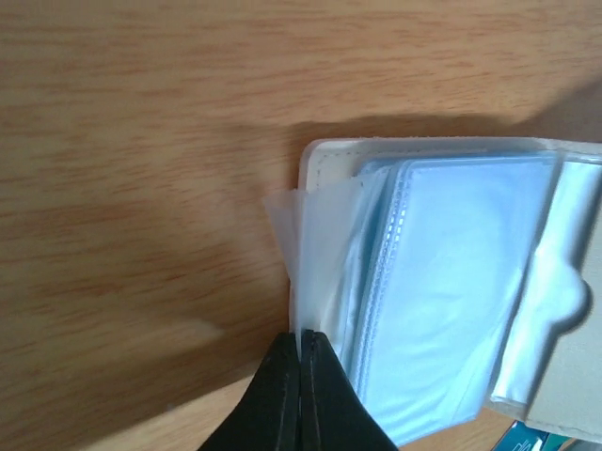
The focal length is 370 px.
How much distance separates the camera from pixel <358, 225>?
9.0 centimetres

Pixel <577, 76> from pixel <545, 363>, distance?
9.8 centimetres

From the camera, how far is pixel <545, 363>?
12.8 centimetres

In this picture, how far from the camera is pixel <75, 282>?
6.9 centimetres

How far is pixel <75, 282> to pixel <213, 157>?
3.5 centimetres

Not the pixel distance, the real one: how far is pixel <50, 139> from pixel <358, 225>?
6.5 centimetres

